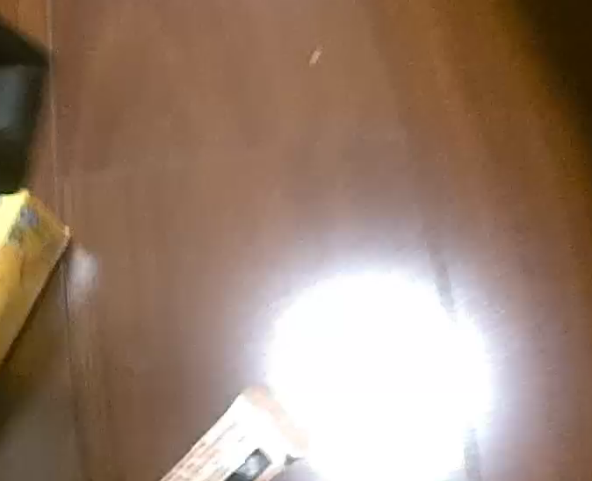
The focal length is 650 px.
- The spot at pixel 404,401 closer than the spot at pixel 177,12? Reply YES or NO.
- YES.
- The spot at pixel 88,31 closer than the spot at pixel 19,323? Reply YES or NO.
- NO.
- The spot at pixel 0,277 closer than the spot at pixel 400,349? Reply YES or NO.
- YES.
- Checking: how far is the spot at pixel 400,349 from the spot at pixel 88,31?
- Around 20.1 cm.
- How far apart are the spot at pixel 177,12 and the spot at pixel 0,277 in real space, point to point?
- Around 15.8 cm.
- Does the spot at pixel 174,420 lie beyond 10 cm of the camera? Reply YES or NO.
- YES.
- distance from the spot at pixel 404,401 to the spot at pixel 174,420?
- Around 8.6 cm.
